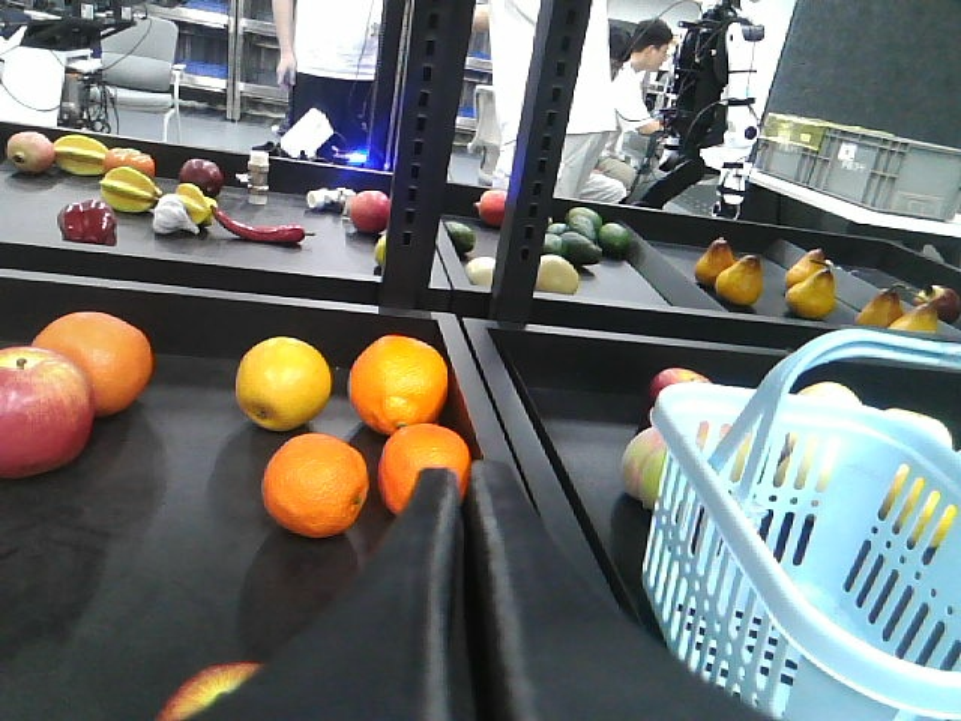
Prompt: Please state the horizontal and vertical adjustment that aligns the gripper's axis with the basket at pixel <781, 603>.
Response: 14.0 centimeters right and 16.0 centimeters down

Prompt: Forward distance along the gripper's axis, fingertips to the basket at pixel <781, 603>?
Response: around 15.5 centimeters

